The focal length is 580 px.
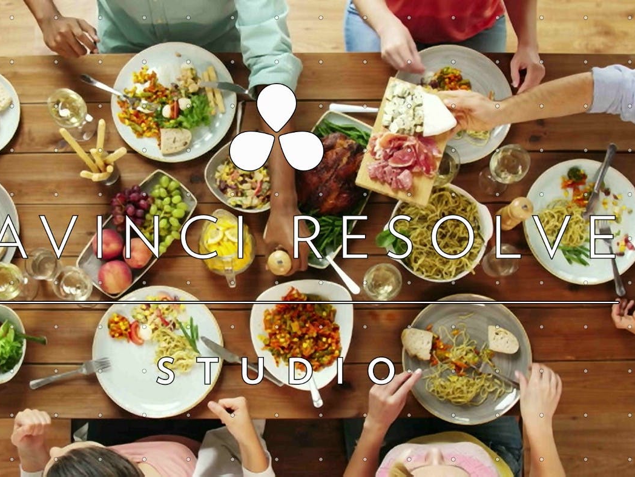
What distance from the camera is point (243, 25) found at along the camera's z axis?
1.27 meters

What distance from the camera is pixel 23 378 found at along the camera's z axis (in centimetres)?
126

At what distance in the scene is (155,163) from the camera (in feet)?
4.36

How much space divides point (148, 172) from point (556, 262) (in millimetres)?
960

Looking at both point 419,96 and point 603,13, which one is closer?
point 419,96

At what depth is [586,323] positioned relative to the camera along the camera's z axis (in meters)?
1.36

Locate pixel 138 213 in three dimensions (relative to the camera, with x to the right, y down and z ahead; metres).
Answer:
(-0.40, -0.06, 1.26)

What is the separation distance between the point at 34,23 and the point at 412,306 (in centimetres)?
178

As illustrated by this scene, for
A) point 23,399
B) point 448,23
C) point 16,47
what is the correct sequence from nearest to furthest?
point 23,399 → point 448,23 → point 16,47

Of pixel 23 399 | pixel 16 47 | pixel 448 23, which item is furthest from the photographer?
pixel 16 47

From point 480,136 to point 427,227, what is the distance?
250mm

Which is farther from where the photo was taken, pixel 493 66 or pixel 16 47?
pixel 16 47

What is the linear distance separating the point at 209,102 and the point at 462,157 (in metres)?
0.60

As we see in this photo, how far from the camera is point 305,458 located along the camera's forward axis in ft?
6.03

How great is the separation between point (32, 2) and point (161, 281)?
758 millimetres

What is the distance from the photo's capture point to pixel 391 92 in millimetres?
1299

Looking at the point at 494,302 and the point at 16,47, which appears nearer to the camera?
the point at 494,302

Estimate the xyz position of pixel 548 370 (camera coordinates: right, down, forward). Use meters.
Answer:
(0.51, 0.29, 1.32)

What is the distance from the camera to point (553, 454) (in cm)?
131

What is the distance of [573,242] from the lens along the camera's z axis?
136 cm

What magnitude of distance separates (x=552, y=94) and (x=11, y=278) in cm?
126

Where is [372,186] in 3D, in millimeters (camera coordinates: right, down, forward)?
(116, -110, 1235)

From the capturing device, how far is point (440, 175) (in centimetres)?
132
